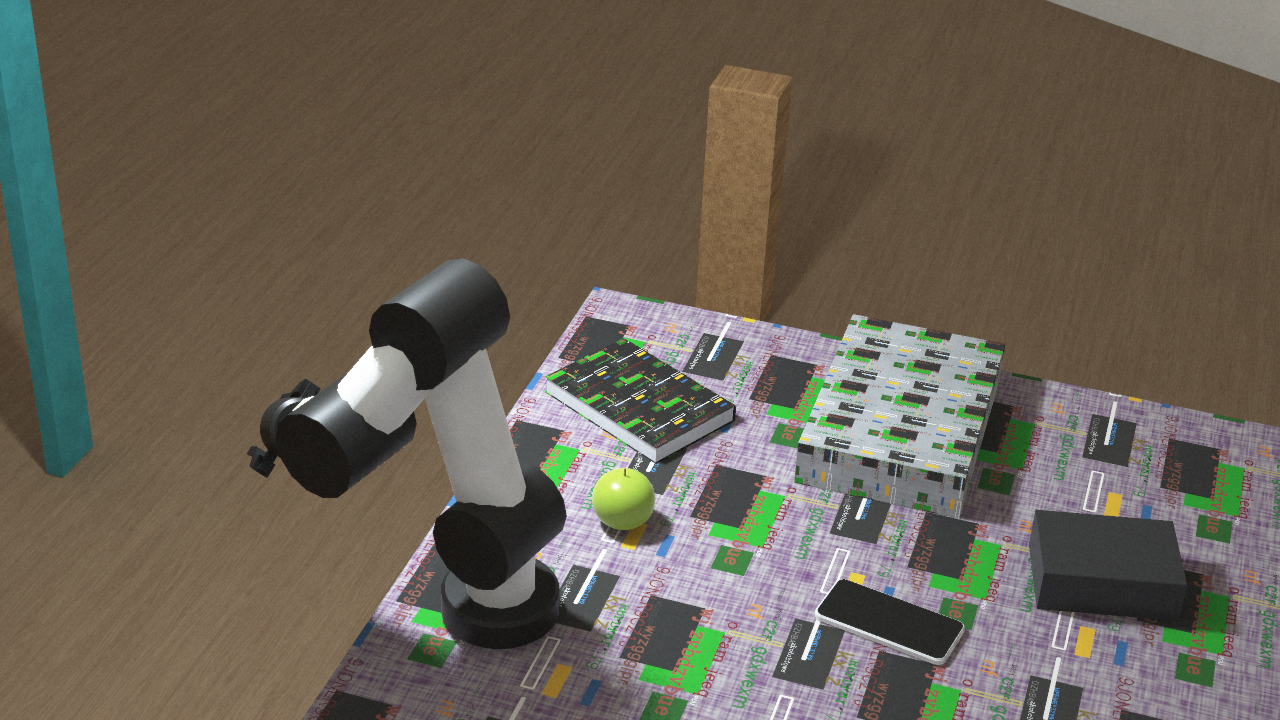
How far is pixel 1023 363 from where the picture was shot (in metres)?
3.598

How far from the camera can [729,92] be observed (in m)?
3.402

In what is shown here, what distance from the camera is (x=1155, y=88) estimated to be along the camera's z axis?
4.595 m

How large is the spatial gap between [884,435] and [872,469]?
4.9 cm

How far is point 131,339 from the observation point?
3.550 metres

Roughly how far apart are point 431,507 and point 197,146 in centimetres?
135.2

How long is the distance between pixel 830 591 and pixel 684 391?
0.366 meters

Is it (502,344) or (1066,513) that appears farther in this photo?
(502,344)

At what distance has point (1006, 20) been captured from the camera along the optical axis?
4.890m

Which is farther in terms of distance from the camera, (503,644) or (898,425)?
(898,425)

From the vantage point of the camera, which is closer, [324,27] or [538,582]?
[538,582]

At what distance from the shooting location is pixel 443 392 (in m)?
1.846

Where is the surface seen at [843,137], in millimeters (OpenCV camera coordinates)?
(446, -488, 4325)

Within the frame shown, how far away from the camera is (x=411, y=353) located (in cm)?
182.1

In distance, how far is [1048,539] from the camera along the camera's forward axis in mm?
2057

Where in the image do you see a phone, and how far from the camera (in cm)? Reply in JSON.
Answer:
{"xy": [890, 621], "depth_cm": 200.1}

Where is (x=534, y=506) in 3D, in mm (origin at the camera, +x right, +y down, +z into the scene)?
(-103, 142, 1916)

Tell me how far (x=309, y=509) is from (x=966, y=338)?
1.249 m
